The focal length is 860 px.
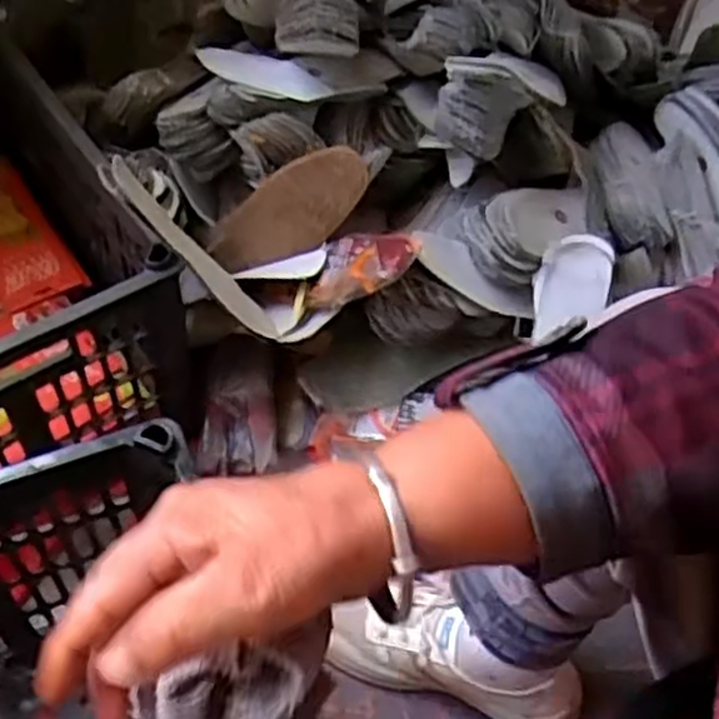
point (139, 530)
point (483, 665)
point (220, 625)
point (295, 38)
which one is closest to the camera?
point (220, 625)

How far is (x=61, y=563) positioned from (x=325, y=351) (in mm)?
316

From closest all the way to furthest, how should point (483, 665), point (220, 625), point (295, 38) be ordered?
point (220, 625)
point (483, 665)
point (295, 38)

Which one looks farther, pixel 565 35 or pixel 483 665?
pixel 565 35

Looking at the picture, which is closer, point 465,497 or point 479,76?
point 465,497

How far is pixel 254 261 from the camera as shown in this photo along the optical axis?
0.850 m

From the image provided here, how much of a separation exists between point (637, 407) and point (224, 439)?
57.0cm

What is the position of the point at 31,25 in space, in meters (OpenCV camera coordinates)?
(-0.440, -0.449, 1.097)

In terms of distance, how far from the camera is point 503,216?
82.2 cm

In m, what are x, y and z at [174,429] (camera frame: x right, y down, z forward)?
(-0.135, 0.050, 0.618)

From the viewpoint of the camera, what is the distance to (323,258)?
83.1 centimetres

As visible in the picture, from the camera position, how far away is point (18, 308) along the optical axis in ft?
3.094

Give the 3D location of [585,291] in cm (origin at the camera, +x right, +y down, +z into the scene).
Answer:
(20.0, -6.1, 77.9)

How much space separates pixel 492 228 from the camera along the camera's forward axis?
0.781 m

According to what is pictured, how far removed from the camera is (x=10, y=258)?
970 mm

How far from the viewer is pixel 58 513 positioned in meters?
0.643

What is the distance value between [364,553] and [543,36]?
0.729 metres

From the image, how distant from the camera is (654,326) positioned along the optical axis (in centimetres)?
35.2

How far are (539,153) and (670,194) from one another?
140 mm

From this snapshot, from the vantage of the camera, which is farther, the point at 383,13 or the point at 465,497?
the point at 383,13

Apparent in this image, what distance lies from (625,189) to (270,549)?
68.5 centimetres

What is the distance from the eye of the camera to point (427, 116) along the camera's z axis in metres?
0.958

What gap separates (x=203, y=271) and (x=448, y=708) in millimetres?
441
